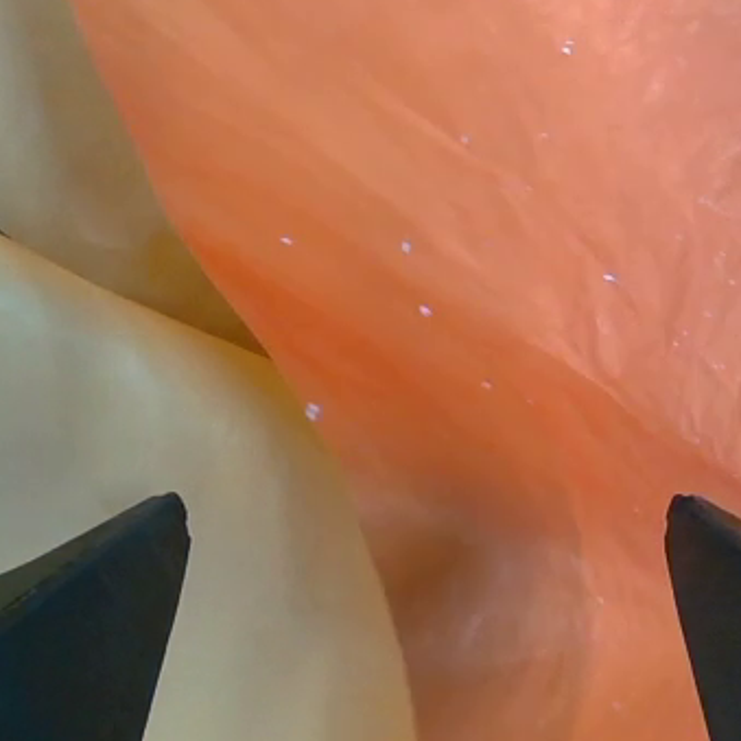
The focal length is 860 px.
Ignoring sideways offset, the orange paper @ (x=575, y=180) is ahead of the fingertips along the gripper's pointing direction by 0.125m.
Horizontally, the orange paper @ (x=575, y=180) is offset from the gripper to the right.
